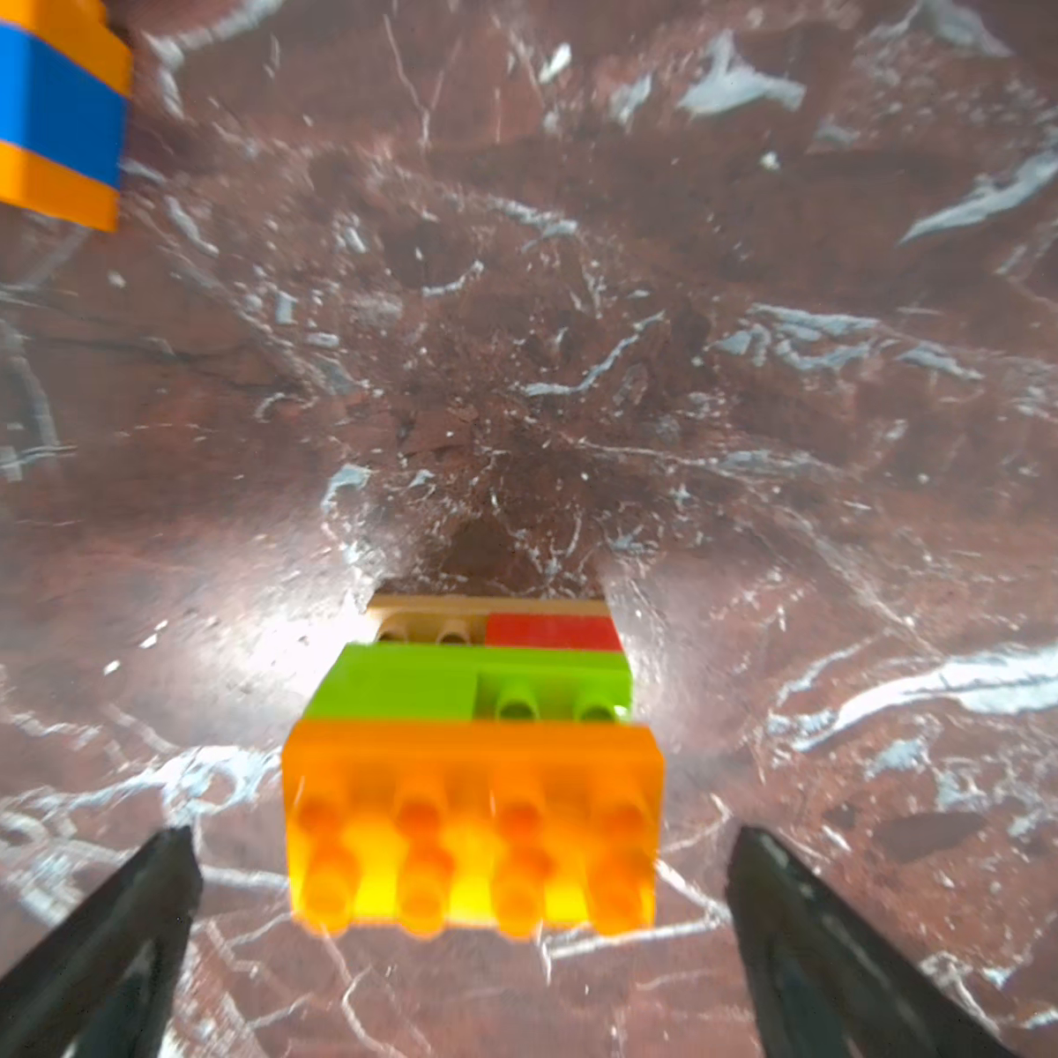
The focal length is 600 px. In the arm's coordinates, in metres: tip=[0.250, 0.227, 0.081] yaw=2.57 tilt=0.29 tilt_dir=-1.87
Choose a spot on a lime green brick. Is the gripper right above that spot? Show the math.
Lime green brick: pixel (387, 681)
Going straight down, the gripper lands at: (463, 846)
Error right in the picture ≈ -0.017 m
Error up in the picture ≈ 0.015 m
Picture right, in the arm's axes = (cos(yaw), sin(yaw)) = (cos(2.57), sin(2.57)) = (-0.841, 0.541)
Picture up, in the arm's axes = (-sin(yaw), cos(yaw)) = (-0.541, -0.841)
Move = error right × picture right + error up × picture up = -0.017 × (-0.841, 0.541) + 0.015 × (-0.541, -0.841) = (0.006, -0.022) m
New position = tip + move = (0.250, 0.227) + (0.006, -0.022) = (0.256, 0.205) m
Length of the move = √(0.006² + (-0.022)²) = 0.023 m
Lined up (within 0.02 m)? 0.023 ≥ 0.02, so no
